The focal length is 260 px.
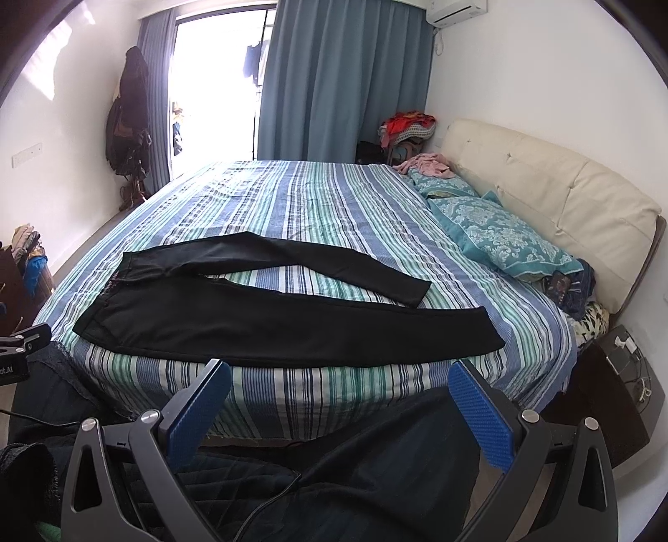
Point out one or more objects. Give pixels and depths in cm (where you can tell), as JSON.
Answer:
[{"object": "cream headboard", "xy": [543, 196], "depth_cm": 79.9}, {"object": "pink garment", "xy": [426, 163], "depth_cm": 151.6}, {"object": "dark nightstand", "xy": [614, 384]}]

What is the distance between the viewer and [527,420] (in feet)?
0.203

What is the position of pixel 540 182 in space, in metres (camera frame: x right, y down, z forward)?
(0.901, -0.466, 0.808)

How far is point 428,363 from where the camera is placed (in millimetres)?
436

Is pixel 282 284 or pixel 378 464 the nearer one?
pixel 378 464

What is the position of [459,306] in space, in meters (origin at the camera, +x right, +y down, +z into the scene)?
(0.294, 0.047, 0.570)

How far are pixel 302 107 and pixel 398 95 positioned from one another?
1.020 metres

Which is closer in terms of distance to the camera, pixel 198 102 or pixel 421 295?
pixel 421 295

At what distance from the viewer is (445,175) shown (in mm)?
1346

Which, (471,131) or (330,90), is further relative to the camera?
(330,90)

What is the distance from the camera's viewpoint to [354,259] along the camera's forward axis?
68.8 centimetres

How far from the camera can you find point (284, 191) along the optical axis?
113.7 centimetres

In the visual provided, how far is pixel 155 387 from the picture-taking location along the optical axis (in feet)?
1.105

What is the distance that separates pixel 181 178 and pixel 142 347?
1.345 metres

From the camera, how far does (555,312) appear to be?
1.779 ft

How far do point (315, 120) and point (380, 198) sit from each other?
5.245 ft

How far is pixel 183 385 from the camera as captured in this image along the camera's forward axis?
0.345 meters

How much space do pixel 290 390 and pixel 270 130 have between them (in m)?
2.540
